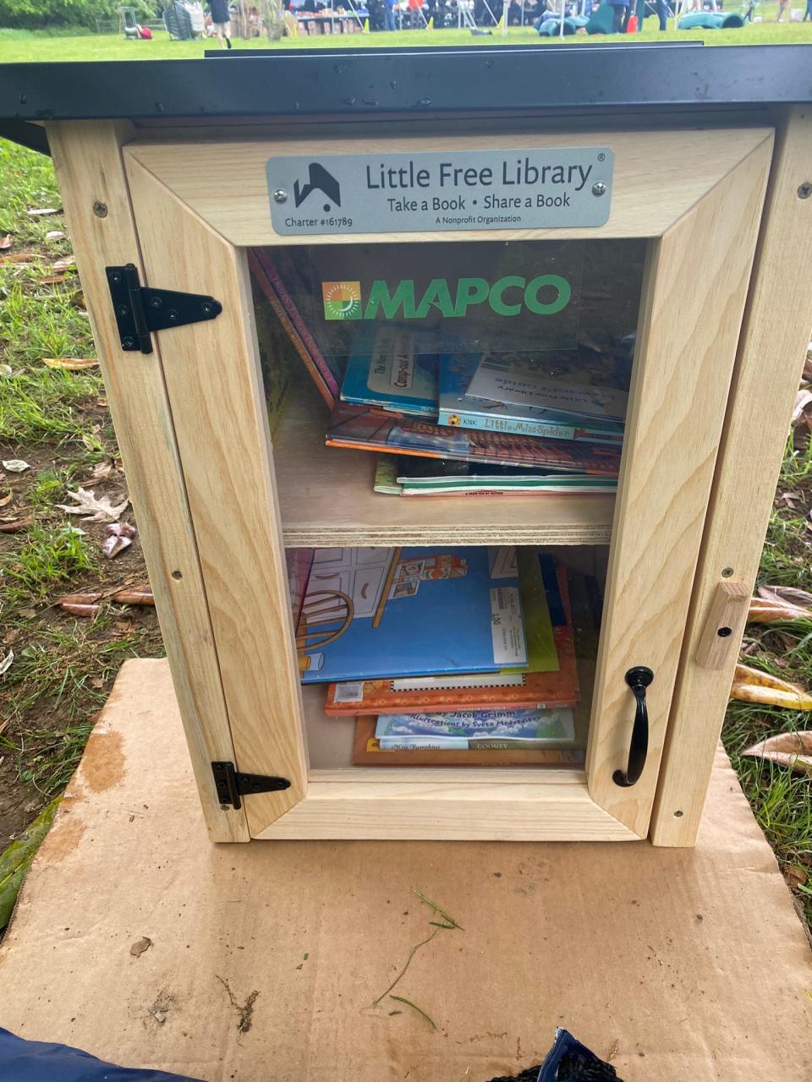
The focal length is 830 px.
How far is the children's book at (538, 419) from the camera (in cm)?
77.9
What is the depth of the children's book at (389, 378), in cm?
79.7
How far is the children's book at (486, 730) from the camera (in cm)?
95.9
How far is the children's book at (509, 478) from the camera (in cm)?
79.2
